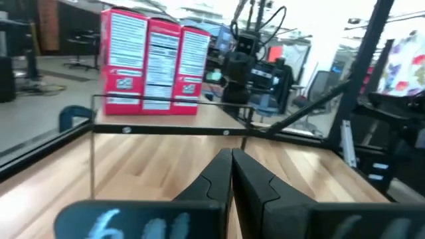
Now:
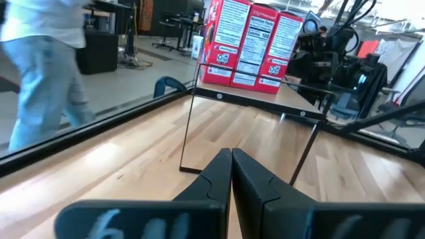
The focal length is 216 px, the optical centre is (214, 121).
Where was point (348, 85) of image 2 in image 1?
[266, 87]
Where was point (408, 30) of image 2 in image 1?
[299, 36]
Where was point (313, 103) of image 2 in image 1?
[236, 115]
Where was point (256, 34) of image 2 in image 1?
[161, 52]
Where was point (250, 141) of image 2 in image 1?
[180, 164]
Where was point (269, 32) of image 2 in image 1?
[176, 49]
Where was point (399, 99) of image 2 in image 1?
[305, 93]
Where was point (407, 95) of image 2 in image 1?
[310, 88]
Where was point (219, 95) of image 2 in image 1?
[127, 129]
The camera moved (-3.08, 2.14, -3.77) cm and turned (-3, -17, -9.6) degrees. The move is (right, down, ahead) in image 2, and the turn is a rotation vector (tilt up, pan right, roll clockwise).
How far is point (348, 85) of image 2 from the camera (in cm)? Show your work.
Match in image 1: (266, 87)
Lens distortion: small
Corrected for the turn = (266, 87) rotated by (3, 17, 9.6) degrees = (349, 86)
Parallax in x = 349 − 348 = 1 px, too small to triangulate
Depth by eye ≈ 175.7 cm
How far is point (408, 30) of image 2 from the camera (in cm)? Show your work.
Match in image 1: (299, 36)
Lens distortion: small
Corrected for the turn = (299, 36) rotated by (3, 17, 9.6) degrees = (407, 29)
Parallax in x = 407 − 408 = -1 px, too small to triangulate
Depth by eye ≈ 296.2 cm
